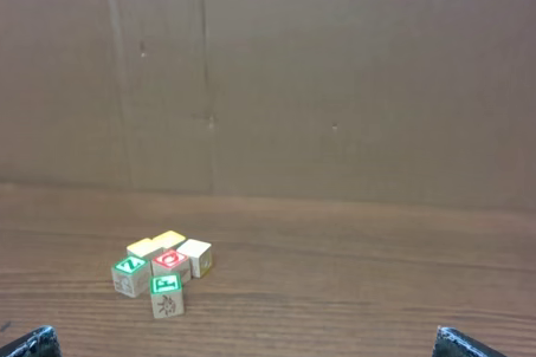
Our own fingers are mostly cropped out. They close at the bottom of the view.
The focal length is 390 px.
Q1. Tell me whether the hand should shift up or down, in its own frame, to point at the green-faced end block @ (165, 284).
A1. Go down.

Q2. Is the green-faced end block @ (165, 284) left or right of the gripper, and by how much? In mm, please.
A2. I'd say 79 millimetres to the left.

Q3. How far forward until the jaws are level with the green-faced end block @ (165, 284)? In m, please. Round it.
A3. About 0.24 metres, forward only.

